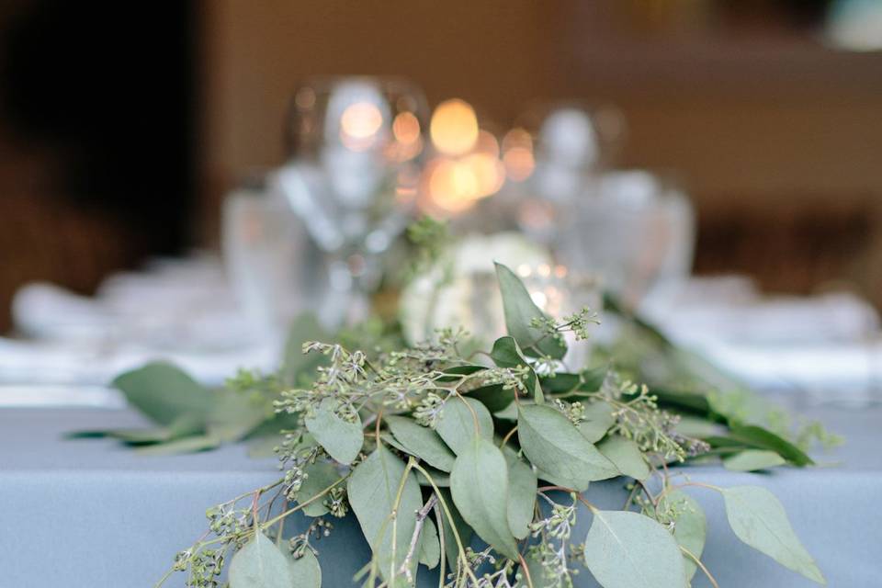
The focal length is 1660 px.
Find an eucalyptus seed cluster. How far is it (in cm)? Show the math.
Location: (648, 421)
Edges: (604, 383), (692, 456)
Span in pixels = √((692 - 604)² + (456 - 383)²) = 114 px
Real span ≈ 6.3 cm
Distance = focal length · real span / span in pixels = 1660 · 6.3 / 114 = 91.7 cm
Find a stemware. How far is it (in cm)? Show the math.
Location: (353, 178)
Edges: (342, 322), (360, 77)
Span in pixels = √((360 - 342)² + (322 - 77)²) = 246 px
Real span ≈ 21.1 cm
Distance = focal length · real span / span in pixels = 1660 · 21.1 / 246 = 142.4 cm
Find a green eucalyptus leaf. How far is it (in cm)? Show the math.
Location: (484, 493)
Edges: (472, 435), (505, 556)
Span in pixels = √((505 - 472)² + (556 - 435)²) = 125 px
Real span ≈ 6.2 cm
Distance = focal length · real span / span in pixels = 1660 · 6.2 / 125 = 82.3 cm
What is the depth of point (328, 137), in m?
1.427
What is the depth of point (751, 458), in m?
0.949
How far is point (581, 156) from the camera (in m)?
1.832
